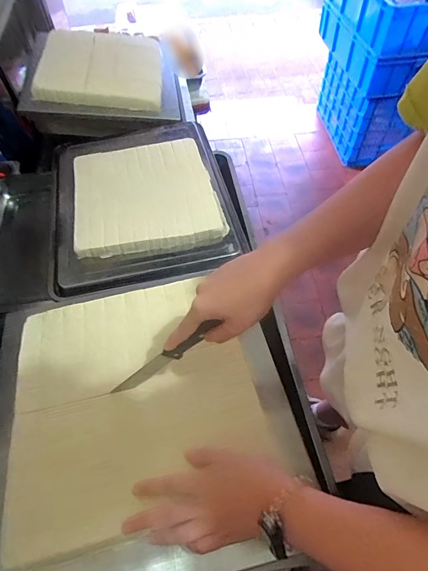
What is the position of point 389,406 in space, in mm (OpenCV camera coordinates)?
(126, 87, 267)

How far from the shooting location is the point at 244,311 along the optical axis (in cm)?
35.3

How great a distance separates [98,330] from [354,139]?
1.698 metres

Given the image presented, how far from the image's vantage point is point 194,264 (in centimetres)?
69.7

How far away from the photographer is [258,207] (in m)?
1.764

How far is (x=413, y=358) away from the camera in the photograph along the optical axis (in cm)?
24.0

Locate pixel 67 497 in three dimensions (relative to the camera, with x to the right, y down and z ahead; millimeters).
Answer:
(-166, 239, 416)

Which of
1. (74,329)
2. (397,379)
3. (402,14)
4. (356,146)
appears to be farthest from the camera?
(356,146)

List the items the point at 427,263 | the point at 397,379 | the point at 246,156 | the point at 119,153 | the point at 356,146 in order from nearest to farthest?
the point at 427,263, the point at 397,379, the point at 119,153, the point at 356,146, the point at 246,156

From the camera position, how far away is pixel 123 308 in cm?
55.5

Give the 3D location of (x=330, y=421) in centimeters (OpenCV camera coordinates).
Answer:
(35.4, 41.4, 112.8)

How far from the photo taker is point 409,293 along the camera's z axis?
23.6 centimetres

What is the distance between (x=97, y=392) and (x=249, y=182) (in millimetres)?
1578

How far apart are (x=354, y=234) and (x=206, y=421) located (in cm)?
28.3

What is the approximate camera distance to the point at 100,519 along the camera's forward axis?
407 millimetres

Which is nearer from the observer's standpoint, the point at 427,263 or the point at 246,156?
the point at 427,263

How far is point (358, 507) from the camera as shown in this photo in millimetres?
316

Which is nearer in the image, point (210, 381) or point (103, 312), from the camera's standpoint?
point (210, 381)

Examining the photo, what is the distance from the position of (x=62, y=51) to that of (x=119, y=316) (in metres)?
0.770

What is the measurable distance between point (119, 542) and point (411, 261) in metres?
0.421

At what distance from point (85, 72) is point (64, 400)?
911 millimetres

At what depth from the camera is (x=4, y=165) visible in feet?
3.336

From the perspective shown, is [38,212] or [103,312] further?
[38,212]
